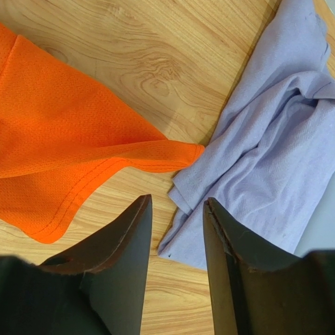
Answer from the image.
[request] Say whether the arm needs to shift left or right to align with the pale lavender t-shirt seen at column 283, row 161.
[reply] right
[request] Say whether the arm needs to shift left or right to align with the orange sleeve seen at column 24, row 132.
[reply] left
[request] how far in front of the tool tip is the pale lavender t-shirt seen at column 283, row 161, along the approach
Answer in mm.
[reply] 88 mm
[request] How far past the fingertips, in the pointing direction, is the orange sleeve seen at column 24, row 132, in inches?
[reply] 1.4 in
